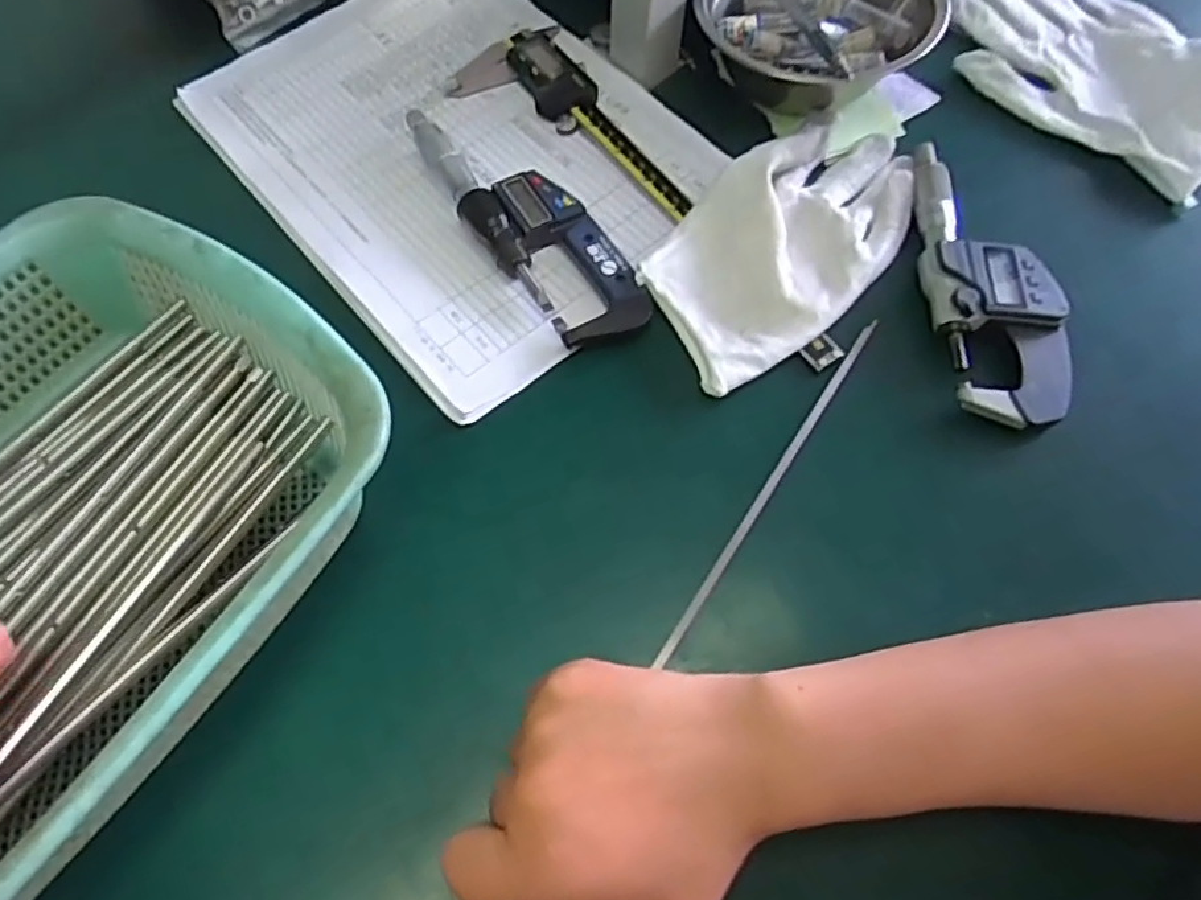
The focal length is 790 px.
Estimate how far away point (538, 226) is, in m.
0.41
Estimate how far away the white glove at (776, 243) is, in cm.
39.6
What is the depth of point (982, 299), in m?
0.37
